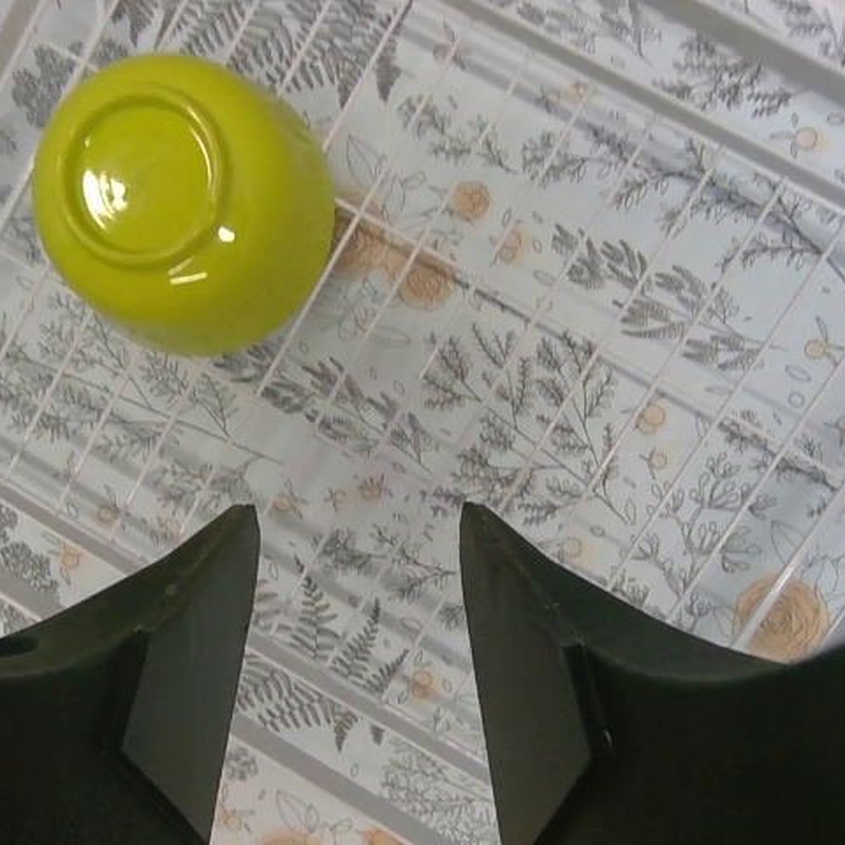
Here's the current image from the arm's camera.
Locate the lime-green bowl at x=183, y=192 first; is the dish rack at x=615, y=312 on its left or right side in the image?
right
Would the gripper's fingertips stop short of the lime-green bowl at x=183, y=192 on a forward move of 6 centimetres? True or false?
true
